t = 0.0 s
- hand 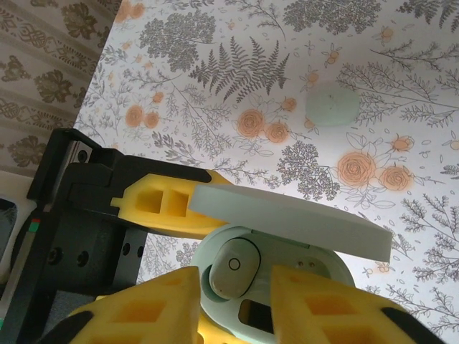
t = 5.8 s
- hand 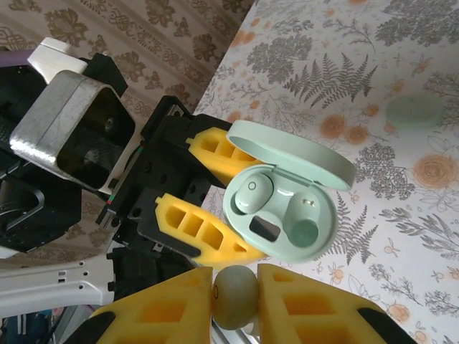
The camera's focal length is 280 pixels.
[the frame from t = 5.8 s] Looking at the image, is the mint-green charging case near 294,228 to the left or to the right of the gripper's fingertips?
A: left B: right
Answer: B
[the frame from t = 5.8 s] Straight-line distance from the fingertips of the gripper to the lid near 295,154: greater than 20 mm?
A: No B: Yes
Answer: B
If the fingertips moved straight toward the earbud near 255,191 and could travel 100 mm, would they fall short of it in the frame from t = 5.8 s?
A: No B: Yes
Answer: A
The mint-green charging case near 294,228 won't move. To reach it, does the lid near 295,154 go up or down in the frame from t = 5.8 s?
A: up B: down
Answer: B
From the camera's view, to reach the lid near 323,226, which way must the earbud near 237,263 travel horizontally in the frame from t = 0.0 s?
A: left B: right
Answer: B
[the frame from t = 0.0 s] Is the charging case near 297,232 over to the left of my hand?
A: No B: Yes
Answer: A
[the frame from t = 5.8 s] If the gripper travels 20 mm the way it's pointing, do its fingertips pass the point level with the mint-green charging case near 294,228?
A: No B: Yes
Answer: A
